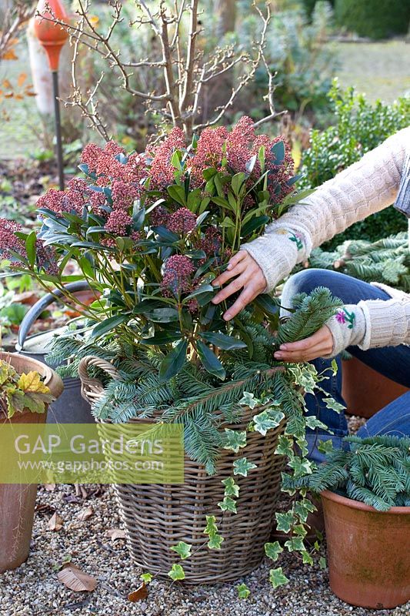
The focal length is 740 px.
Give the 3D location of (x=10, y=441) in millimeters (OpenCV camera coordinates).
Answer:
(-517, 355, 1974)

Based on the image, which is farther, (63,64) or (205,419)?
(63,64)

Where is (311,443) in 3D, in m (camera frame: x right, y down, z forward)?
(0.31, 0.39, 2.15)

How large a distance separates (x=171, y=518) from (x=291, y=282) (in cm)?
78

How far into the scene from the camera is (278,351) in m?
1.88

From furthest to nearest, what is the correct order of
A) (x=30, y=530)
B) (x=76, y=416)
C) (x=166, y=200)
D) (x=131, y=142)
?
(x=131, y=142) → (x=76, y=416) → (x=30, y=530) → (x=166, y=200)

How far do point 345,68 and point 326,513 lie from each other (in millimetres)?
9176

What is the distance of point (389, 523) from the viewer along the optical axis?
5.98 feet

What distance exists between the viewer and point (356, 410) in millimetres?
2861

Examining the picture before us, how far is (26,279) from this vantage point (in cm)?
348

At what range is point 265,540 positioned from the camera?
206 centimetres

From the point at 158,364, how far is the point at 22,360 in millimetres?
469

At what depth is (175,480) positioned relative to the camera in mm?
1848

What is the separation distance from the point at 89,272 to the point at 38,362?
0.37 m

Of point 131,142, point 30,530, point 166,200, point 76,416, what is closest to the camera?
point 166,200

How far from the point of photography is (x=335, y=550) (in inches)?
75.8

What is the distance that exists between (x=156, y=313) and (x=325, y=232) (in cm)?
61

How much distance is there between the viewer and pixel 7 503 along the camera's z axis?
1999 millimetres

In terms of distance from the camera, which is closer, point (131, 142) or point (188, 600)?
point (188, 600)

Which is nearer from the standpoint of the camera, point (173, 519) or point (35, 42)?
point (173, 519)

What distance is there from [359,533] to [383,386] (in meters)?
1.01

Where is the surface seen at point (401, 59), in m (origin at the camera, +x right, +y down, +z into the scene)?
(2.89, -3.66, 10.95)

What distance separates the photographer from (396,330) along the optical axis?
2.02 metres
